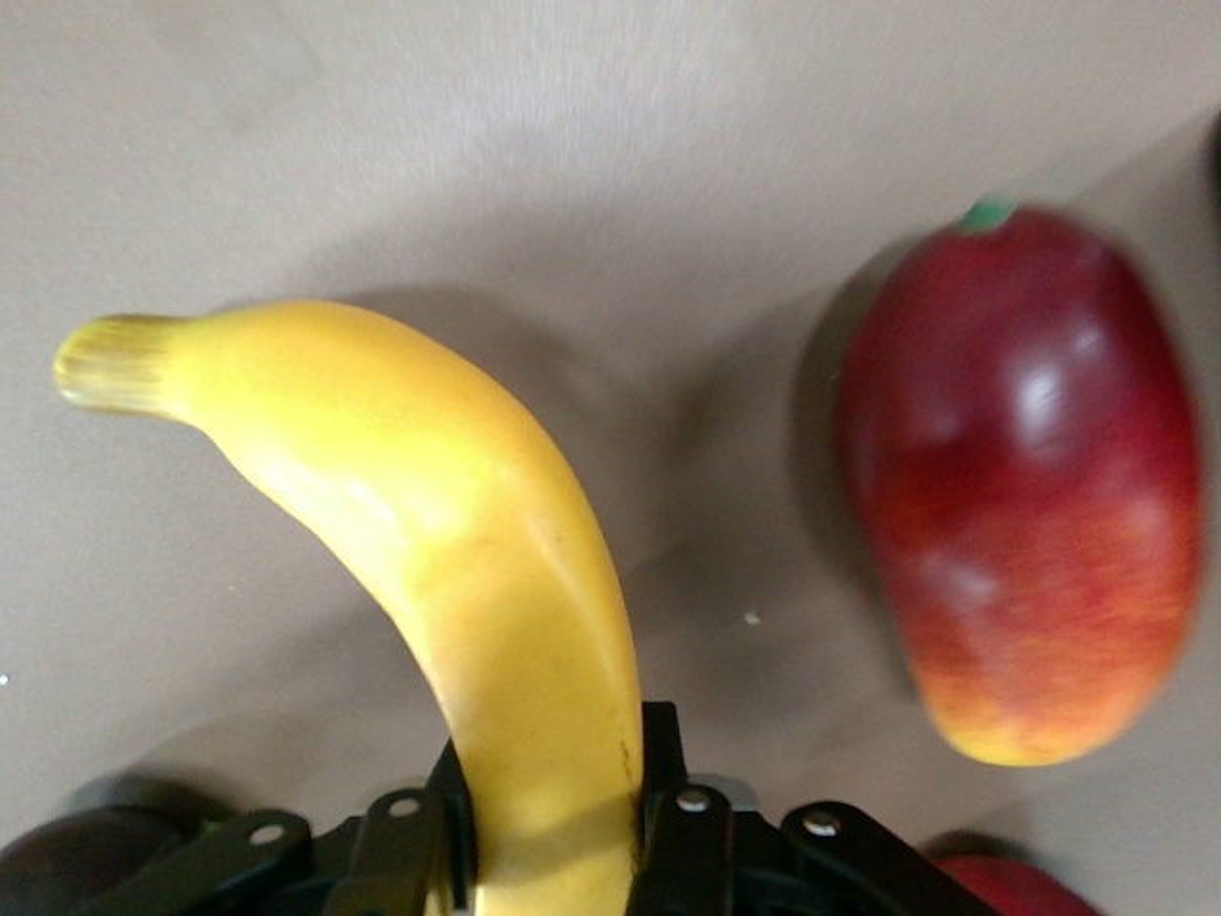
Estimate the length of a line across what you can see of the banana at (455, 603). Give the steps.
Real size ≈ 11.1 cm
Opposite edges: (223, 311), (636, 831)
Size in the image = √((636 − 223)² + (831 − 311)²) = 664 px
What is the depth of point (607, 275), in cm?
16.0
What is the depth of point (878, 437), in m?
0.136
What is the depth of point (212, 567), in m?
0.177
